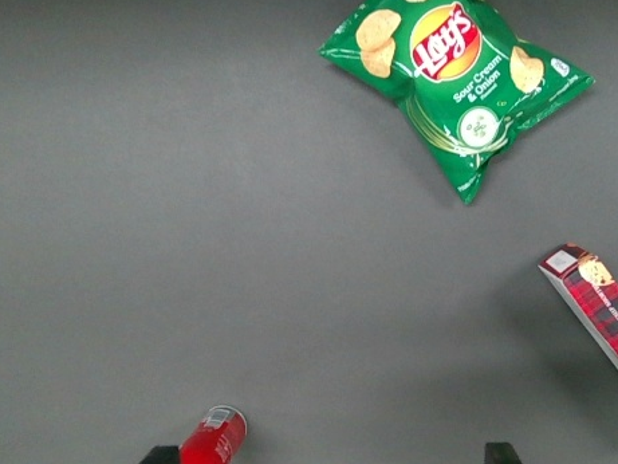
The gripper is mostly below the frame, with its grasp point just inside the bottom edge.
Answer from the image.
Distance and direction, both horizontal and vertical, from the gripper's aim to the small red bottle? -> Left by 13.7 cm, down by 16.3 cm
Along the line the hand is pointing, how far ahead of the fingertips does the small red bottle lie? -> Approximately 30.3 cm
